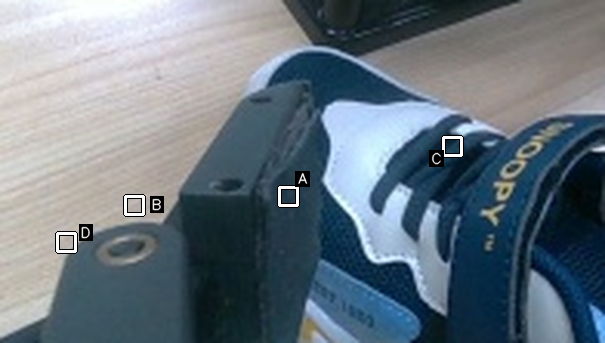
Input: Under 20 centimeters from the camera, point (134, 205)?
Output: nope
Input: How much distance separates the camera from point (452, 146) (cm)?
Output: 19.6
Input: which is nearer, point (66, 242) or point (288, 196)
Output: point (288, 196)
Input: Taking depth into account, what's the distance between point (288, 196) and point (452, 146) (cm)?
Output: 11.6
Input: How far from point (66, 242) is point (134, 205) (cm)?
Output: 2.5
